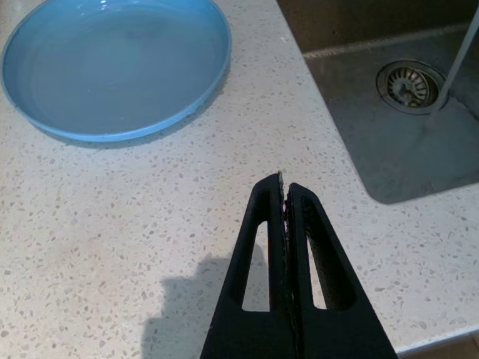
Which horizontal direction does the grey-blue plate at x=116, y=55 take toward the drain strainer at x=408, y=79 in this image, right or left?
A) right
B) left
Answer:
A
Is the width of the drain strainer at x=408, y=79 over 20 centimeters?
A) No
B) Yes
Answer:
A
Toward the drain strainer at x=408, y=79: does the grey-blue plate at x=116, y=55 go closer to the camera or farther from the camera?
A) farther
B) closer
Answer:
A
